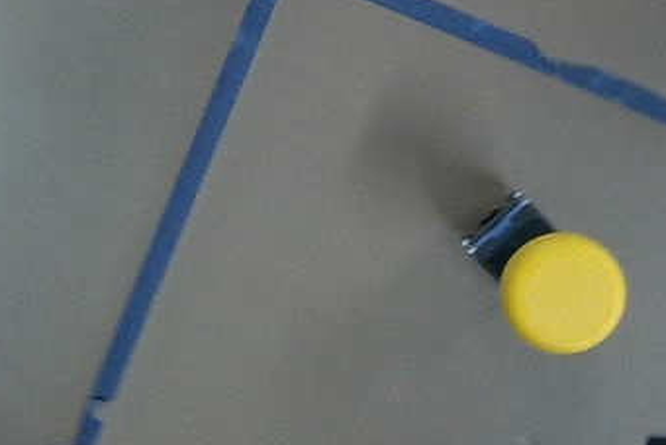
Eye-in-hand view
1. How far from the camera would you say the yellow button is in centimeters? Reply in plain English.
28.4 cm from the camera.
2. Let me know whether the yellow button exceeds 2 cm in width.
Yes
